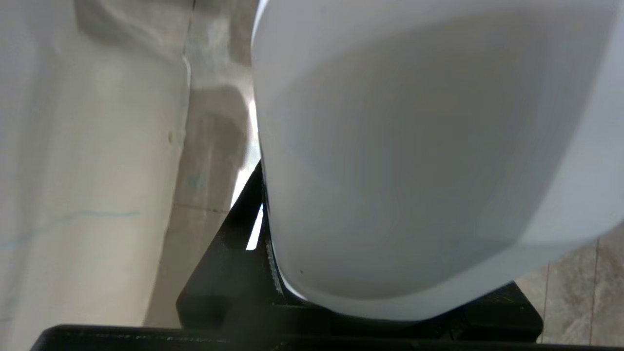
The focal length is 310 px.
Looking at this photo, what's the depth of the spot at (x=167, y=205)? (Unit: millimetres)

462 mm, roughly.

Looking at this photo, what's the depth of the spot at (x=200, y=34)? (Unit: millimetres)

495 mm, roughly.

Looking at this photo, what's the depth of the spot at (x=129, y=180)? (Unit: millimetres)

363 mm, roughly.

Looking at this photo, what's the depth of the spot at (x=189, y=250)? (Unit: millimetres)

468 mm, roughly.

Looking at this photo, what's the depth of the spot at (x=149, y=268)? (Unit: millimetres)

436 mm, roughly.

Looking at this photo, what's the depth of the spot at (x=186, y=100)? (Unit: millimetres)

483 mm, roughly.

